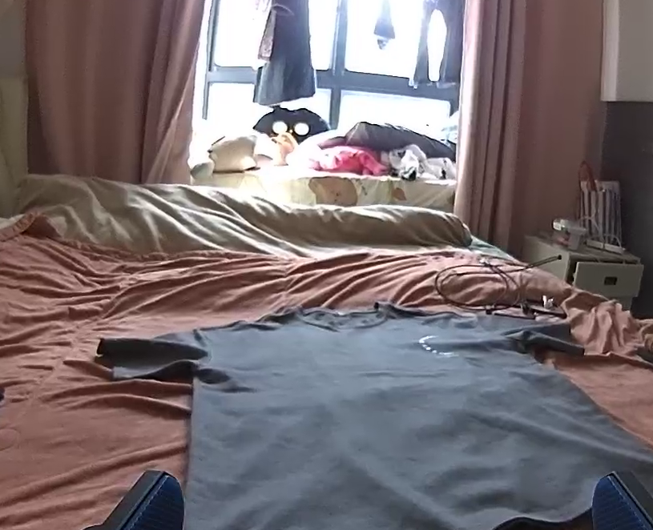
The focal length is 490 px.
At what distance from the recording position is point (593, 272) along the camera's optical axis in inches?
70.46

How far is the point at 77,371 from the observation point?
0.694 meters

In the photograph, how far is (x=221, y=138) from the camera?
1.990 metres

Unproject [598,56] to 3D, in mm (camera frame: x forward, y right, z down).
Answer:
(2029, 1303, -1090)

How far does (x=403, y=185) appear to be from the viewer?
212.2cm

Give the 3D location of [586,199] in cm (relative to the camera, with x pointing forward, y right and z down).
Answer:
(202.2, 117.0, -32.8)

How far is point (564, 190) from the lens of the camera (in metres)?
2.124

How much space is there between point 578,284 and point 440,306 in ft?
3.349

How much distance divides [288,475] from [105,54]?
1.842 m

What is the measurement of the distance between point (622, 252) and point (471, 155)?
2.608ft

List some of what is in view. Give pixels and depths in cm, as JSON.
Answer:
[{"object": "grey T-shirt", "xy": [380, 428], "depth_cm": 56.3}, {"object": "rust-coloured bedspread", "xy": [58, 333], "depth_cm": 84.4}]

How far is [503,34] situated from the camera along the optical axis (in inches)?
74.89

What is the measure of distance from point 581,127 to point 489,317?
1604 mm

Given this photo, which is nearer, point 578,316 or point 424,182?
point 578,316

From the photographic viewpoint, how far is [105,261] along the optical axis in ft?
3.938

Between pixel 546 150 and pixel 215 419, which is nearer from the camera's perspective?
pixel 215 419

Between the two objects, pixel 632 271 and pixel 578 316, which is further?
pixel 632 271

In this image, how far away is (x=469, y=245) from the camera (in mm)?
1689
